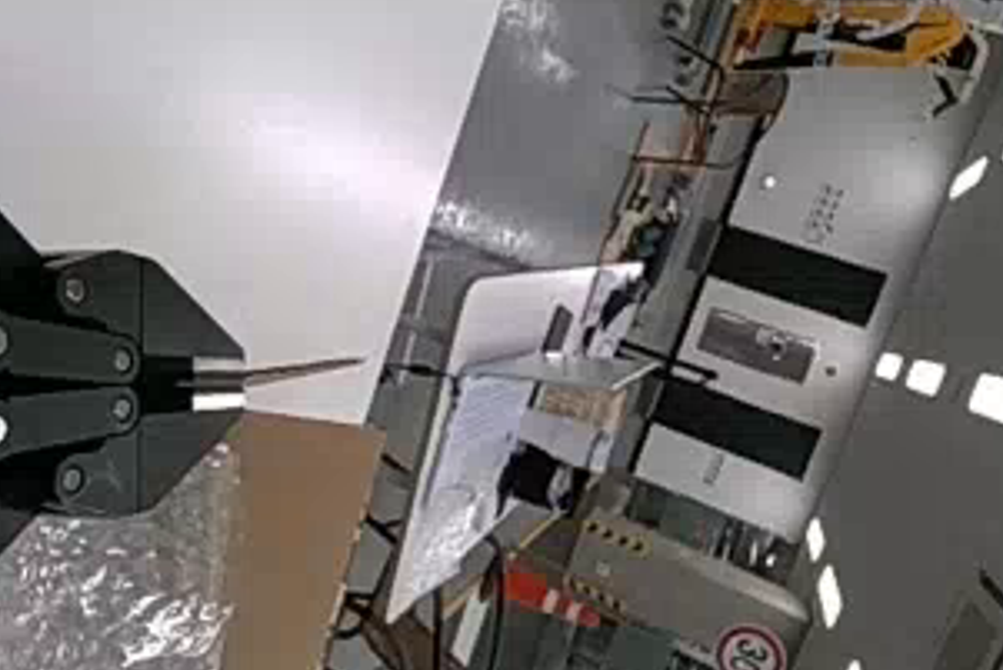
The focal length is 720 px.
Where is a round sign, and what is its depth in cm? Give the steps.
Location: (751, 658)
Edges: (718, 658), (784, 658)
Size in the image = 784 − 718 = 66 px
Real size ≈ 41.9 cm
Distance = focal length × real size / size in the image = 720 × 41.9 / 66 = 457.1 cm
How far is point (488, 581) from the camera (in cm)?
503.0
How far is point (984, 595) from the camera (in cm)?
384.8
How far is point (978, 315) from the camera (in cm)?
611.6
